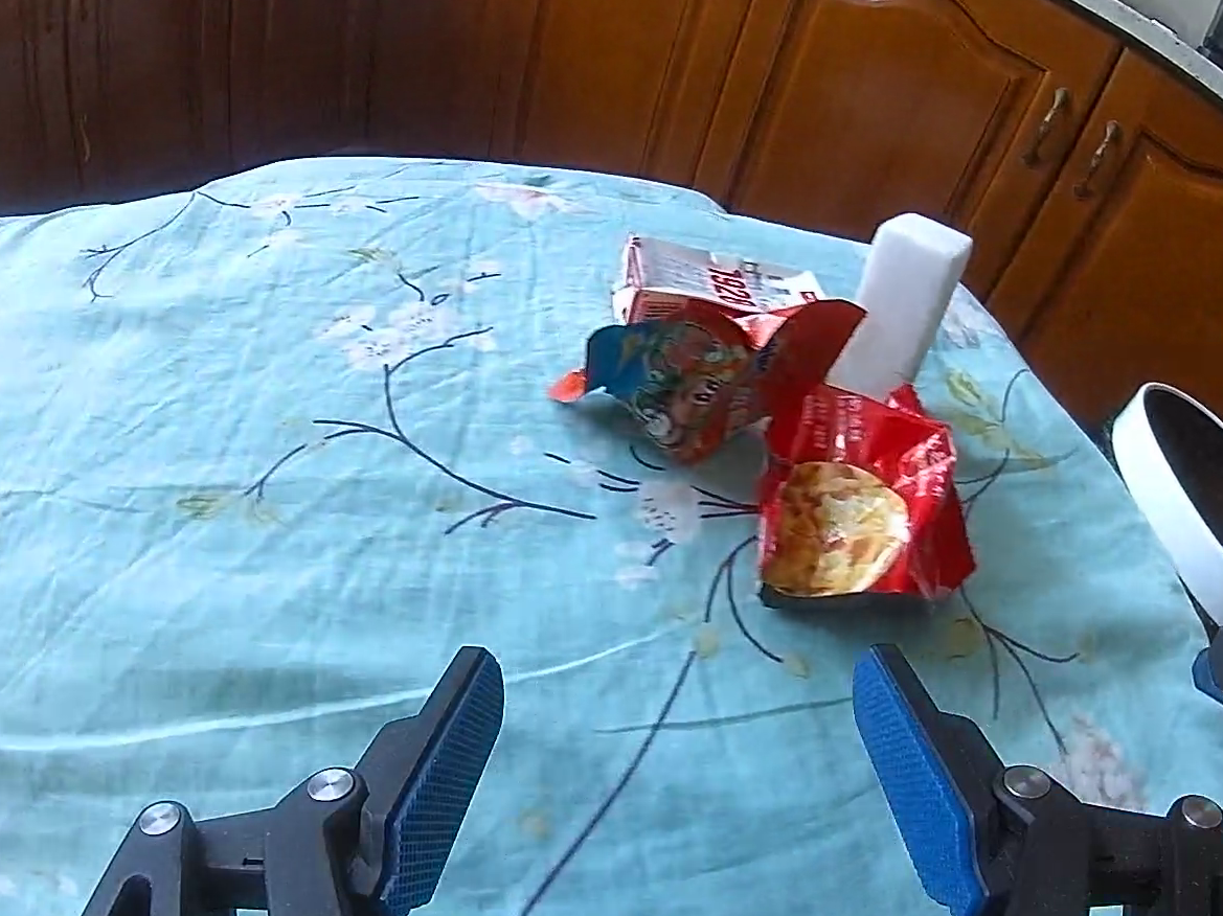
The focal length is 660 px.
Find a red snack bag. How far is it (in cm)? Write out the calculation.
Location: (862, 505)
Edges: (759, 496), (954, 486)
Size in the image = √((954 - 759)² + (496 - 486)²) = 195 px
Physical size ≈ 6.0 cm
Depth = focal length · physical size / size in the image = 660 · 6.0 / 195 = 20.3 cm
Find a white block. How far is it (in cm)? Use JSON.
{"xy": [909, 306], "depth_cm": 23.1}
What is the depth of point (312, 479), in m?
0.19
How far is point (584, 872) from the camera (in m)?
0.14
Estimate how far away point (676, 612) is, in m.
0.20
